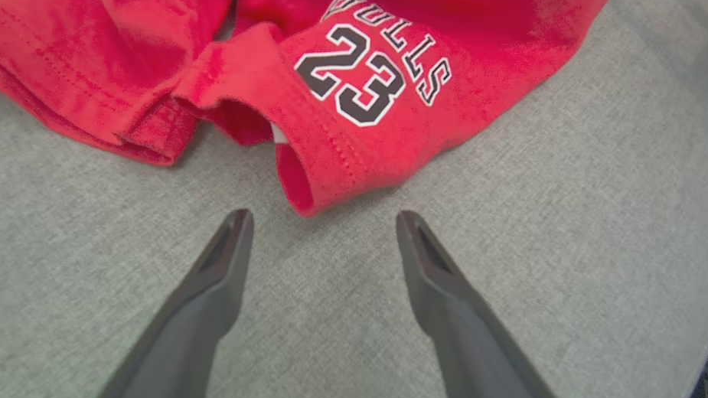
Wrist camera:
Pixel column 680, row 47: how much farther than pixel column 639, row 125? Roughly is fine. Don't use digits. Twenty-nine millimetres
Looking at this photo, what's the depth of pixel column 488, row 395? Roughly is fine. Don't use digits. Sixty millimetres
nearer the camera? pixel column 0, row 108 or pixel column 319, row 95 Pixel column 319, row 95
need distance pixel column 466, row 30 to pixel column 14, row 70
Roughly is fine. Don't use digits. One hundred seventy-eight millimetres
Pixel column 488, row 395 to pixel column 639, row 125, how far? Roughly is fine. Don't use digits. One hundred eighty-seven millimetres
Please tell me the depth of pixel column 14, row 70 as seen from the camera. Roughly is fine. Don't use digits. One hundred twenty-eight millimetres
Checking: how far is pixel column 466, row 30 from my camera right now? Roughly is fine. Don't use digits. One hundred sixty-three millimetres
